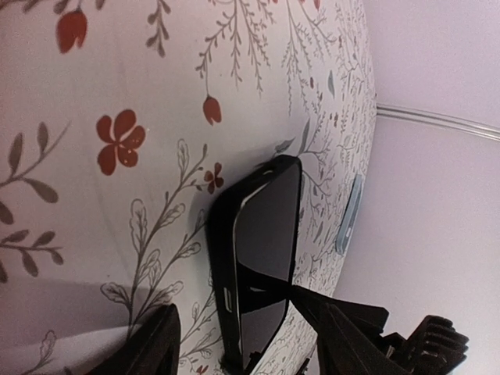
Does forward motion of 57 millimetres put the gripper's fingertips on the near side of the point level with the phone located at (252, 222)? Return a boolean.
false
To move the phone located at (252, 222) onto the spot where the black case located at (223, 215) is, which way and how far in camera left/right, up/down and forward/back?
12 millimetres to the left, 5 millimetres up, 13 millimetres back
